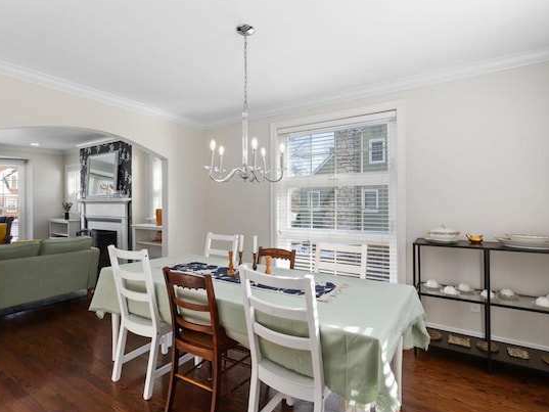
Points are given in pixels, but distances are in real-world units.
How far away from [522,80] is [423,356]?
2.53 meters

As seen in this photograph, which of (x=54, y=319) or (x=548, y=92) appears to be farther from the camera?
(x=54, y=319)

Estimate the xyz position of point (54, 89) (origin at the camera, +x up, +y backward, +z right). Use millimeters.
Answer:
(1157, -3006, -2181)

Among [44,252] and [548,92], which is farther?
[44,252]

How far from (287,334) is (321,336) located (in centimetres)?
20

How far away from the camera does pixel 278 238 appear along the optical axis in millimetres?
4063

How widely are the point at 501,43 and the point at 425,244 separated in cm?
171

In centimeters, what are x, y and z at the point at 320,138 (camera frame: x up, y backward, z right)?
(82, -377, 55)

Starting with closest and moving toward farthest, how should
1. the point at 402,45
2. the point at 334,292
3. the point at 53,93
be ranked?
the point at 334,292 → the point at 402,45 → the point at 53,93

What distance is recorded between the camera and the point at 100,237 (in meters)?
6.21

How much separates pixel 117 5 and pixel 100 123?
1.81m

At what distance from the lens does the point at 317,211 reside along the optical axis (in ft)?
12.4

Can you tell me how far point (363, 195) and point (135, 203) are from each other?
13.8 ft

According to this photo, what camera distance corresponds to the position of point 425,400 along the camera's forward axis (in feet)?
7.12

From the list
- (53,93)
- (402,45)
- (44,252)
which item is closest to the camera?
(402,45)

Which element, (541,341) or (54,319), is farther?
(54,319)

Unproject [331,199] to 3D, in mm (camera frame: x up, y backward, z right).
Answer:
(74, -3676, 672)

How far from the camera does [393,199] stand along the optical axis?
3306 millimetres

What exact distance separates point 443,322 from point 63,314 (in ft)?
13.8

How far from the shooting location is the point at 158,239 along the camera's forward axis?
5.49m

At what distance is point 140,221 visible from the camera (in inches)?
227

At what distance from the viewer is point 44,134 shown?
5650 mm

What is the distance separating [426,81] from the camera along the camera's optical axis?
3.05 metres
